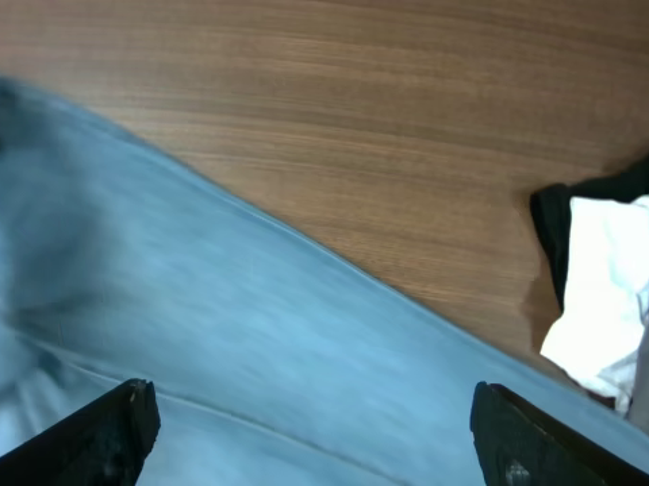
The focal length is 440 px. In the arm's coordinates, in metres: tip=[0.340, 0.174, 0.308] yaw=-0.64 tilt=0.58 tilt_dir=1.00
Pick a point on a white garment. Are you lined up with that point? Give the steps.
White garment: pixel (619, 231)
Going straight down, the gripper lands at: (331, 331)
Error right in the picture ~ 0.255 m
Error up in the picture ~ 0.090 m
Picture right, in the arm's axes = (cos(yaw), sin(yaw)) = (cos(-0.64), sin(-0.64)) = (0.802, -0.597)
Picture up, in the arm's axes = (-sin(yaw), cos(yaw)) = (0.597, 0.802)
Move = error right * picture right + error up * picture up = 0.255 * (0.802, -0.597) + 0.090 * (0.597, 0.802) = (0.258, -0.080) m
Target = tip + move = (0.340, 0.174) + (0.258, -0.080) = (0.598, 0.094) m
Distance to move = sqrt(0.258**2 + (-0.080)**2) = 0.270 m
Lined up (within 0.02 m)? 0.270 >= 0.02, so no
